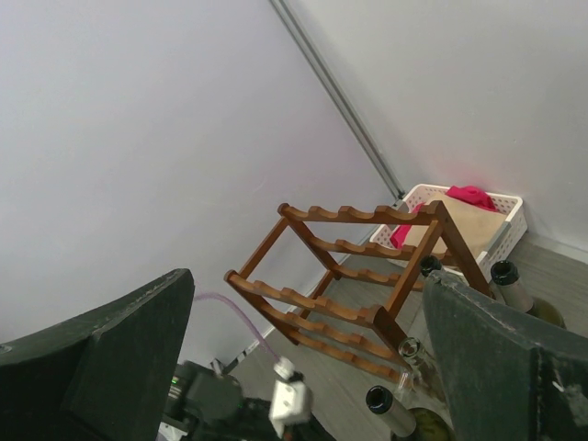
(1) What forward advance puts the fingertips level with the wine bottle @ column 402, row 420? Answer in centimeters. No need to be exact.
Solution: 3 centimeters
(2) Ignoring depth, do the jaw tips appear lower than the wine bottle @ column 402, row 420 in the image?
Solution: No
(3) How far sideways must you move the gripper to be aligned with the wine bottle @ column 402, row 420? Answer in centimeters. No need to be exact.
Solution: Right by 10 centimeters
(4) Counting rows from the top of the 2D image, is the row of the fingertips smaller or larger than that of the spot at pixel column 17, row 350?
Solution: Smaller
